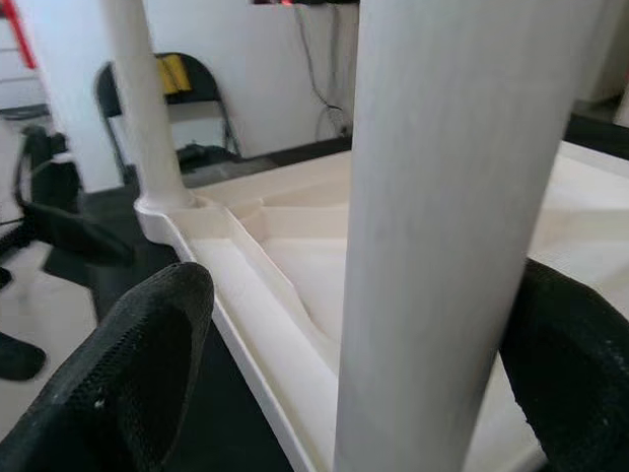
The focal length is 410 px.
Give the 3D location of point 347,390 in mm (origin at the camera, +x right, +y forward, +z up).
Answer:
(7, 87, -32)

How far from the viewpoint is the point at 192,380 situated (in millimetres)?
81

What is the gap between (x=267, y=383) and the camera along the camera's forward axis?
228mm

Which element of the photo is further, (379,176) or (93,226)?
(93,226)

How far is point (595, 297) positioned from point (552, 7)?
47mm

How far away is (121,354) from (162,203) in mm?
361

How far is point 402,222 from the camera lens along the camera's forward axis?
0.210 ft

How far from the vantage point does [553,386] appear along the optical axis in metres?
0.069

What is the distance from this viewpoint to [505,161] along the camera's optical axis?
58 millimetres

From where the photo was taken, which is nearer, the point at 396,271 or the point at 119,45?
the point at 396,271

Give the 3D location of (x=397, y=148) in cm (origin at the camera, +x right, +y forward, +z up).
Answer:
(1.2, 6.1, 1.3)

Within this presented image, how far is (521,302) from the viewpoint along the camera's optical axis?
0.074 meters

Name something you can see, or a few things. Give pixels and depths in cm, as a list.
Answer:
- leg (442, 223): 6.2 cm

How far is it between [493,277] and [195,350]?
0.189 feet

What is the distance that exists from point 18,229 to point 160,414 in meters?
0.243

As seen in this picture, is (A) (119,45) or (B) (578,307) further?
(A) (119,45)

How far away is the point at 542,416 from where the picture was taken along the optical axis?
7.1 cm

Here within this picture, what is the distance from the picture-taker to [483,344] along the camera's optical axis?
0.074 metres
